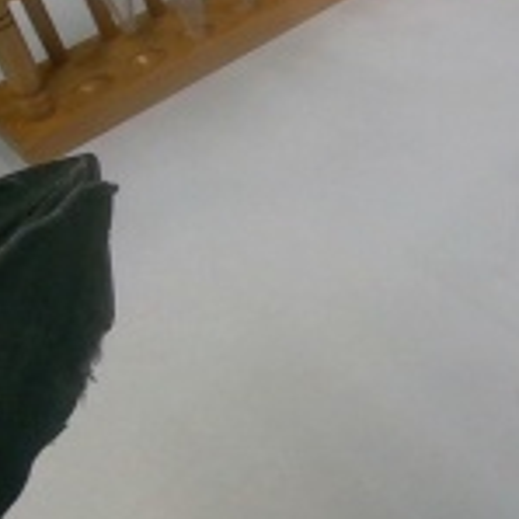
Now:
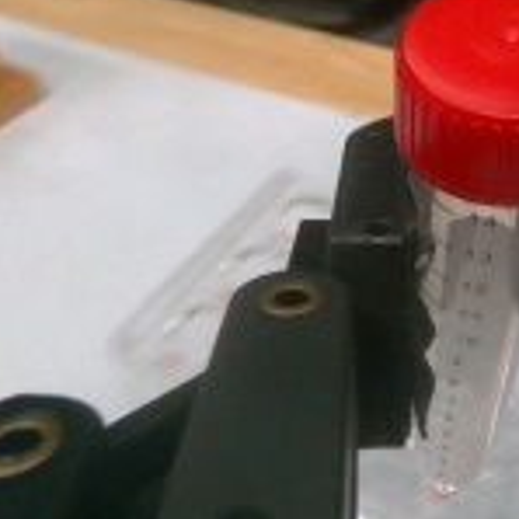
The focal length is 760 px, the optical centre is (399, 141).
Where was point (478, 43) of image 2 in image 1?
moved
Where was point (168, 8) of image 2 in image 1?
out of view
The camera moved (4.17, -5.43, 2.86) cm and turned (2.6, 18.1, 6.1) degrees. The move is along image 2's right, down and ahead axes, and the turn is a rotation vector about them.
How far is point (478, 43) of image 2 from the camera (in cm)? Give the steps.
Match in image 1: it moved, so can't triangulate
Depth by eye ~ 6.0 cm
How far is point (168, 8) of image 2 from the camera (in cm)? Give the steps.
Match in image 1: out of view, so can't triangulate
Depth by eye ~ 53.6 cm
